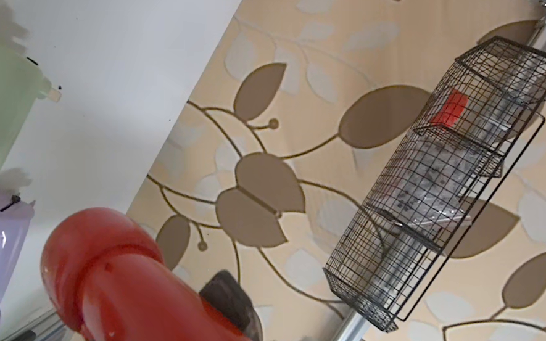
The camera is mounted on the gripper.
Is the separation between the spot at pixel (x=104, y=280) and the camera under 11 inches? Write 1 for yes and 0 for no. 1
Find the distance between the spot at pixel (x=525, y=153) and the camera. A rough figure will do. 70 centimeters
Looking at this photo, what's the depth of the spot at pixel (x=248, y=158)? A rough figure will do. 71 centimeters
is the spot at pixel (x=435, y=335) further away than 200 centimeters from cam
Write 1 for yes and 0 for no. 0
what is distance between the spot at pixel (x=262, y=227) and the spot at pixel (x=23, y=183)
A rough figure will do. 45 centimeters
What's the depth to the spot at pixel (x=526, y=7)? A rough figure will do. 70 centimeters
